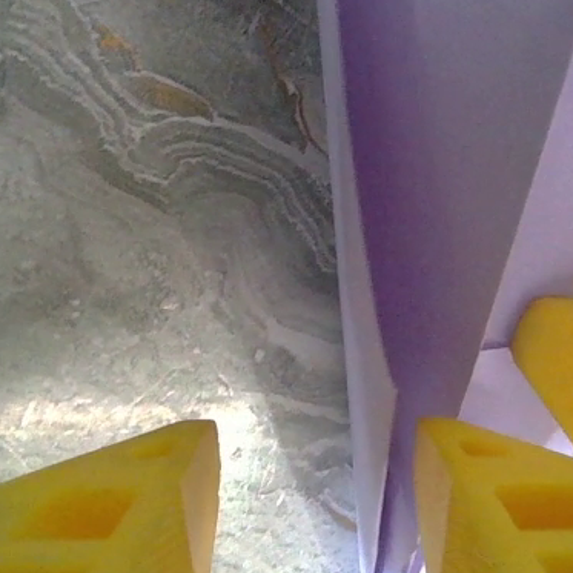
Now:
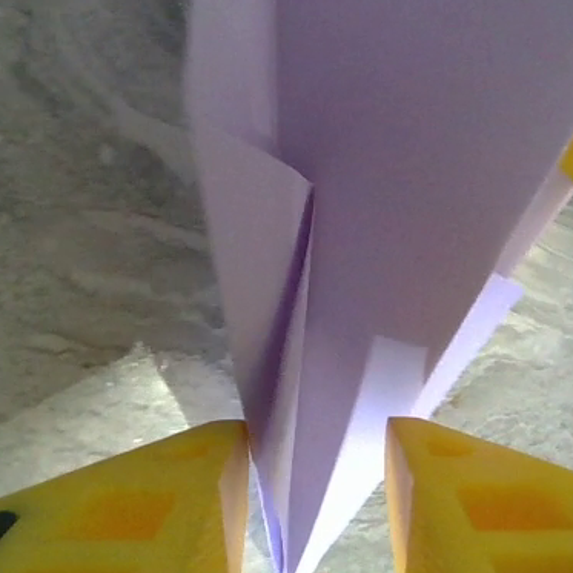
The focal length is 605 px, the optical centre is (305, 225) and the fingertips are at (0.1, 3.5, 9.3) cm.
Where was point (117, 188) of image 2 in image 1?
[263, 376]
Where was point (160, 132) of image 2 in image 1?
[295, 338]
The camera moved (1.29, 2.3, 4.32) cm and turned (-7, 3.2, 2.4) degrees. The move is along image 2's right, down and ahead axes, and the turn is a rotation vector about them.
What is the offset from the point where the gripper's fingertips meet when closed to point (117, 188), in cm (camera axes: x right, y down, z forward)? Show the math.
Same point in image 1: (263, 376)
Lens distortion: small
With the camera's turn undone = (263, 376) rotated by (7, -3.2, -2.4) degrees = (235, 302)
Parallax in x = 235 - 117 = 118 px
Pixels from centre = 235 - 305 = -70 px
Depth = (focal length · move right - pixels from centre · move ahead) / parallax = (605 · 1.29 - (-70) · 4.32) / 118 = (780.45 - (-302.4)) / 118 = 1082.85 / 118 = 9.2 cm
Right of the camera = (x - centre x) · depth / focal length = (117 - 305) · 9.2 / 605 = -2.9 cm
Down from the camera = (y - centre y) · depth / focal length = (188 - 225) · 9.2 / 605 = -0.6 cm
From the fingertips = (right, down, depth) - fingertips = (-2.9, -0.6, 9.2) - (0.1, 3.5, 9.3) = (-3.0, -4.1, -0.1) cm
If I closed now, would that point be between the fingertips? no
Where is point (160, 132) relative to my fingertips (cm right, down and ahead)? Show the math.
Same point in image 1: (295, 338)
Lens distortion: small
With the camera's turn undone = (295, 338) rotated by (7, -3.2, -2.4) degrees = (265, 264)
Parallax in y = 264 - 132 = 132 px
Pixels from centre = 264 - 225 = 39 px
Depth = (focal length · move down - pixels from centre · move ahead) / parallax = (605 · 2.3 - 39 · 4.32) / 132 = (1391.5 - 168.48) / 132 = 1223.02 / 132 = 9.3 cm
Right of the camera = (x - centre x) · depth / focal length = (160 - 305) · 9.3 / 605 = -2.2 cm
Down from the camera = (y - centre y) · depth / focal length = (132 - 225) · 9.3 / 605 = -1.4 cm
From the fingertips = (right, down, depth) - fingertips = (-2.2, -1.4, 9.3) - (0.1, 3.5, 9.3) = (-2.3, -4.9, 0.0) cm
If I closed now, would that point be between the fingertips? no
